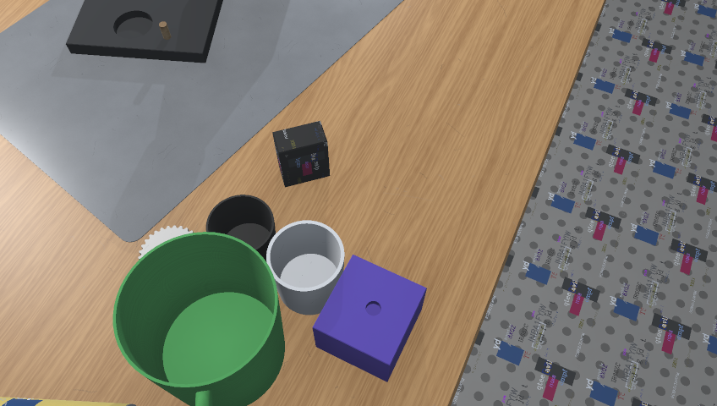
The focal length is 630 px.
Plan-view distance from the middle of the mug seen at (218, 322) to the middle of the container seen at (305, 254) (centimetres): 8.1
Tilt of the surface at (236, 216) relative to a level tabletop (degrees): 84
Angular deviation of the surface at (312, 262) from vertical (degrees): 90
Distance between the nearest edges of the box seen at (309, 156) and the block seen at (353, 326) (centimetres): 9.5
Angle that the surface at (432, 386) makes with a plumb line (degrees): 90
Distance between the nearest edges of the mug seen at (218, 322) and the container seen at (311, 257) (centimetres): 0.6
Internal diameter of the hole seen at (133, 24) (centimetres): 3.7
